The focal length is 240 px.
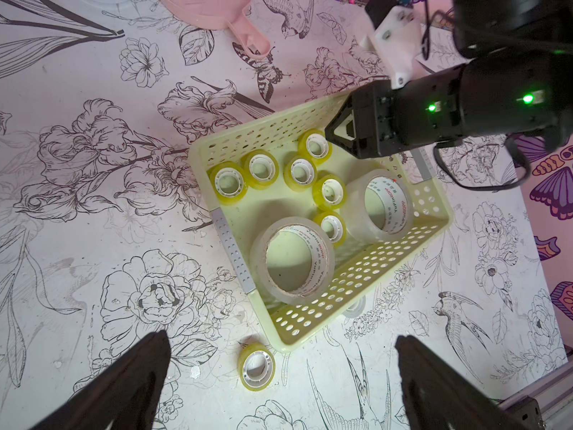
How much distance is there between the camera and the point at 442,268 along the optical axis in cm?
42.5

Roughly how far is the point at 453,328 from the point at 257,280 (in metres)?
0.348

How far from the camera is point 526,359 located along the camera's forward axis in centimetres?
46.3

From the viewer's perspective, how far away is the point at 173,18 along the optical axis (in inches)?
12.72

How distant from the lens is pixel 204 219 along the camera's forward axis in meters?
0.298

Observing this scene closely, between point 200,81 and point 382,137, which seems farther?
point 200,81

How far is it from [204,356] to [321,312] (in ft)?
0.461

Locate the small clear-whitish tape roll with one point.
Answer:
(353,309)

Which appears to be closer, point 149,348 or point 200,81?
point 149,348

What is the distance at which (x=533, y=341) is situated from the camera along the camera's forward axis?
0.479 m

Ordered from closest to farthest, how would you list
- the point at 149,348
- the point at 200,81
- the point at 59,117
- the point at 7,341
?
the point at 149,348 < the point at 7,341 < the point at 59,117 < the point at 200,81

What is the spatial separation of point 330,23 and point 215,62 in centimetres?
23.6

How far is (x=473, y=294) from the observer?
1.450ft

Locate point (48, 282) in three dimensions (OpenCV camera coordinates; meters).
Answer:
(-0.236, 0.063, 0.234)

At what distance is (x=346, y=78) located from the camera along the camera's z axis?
1.372 feet

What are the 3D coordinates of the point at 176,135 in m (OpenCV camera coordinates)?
(-0.140, -0.095, 0.301)

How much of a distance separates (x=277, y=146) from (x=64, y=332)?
0.307m

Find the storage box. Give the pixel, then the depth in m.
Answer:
[340, 283], 0.302 m

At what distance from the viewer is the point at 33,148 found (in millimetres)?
247
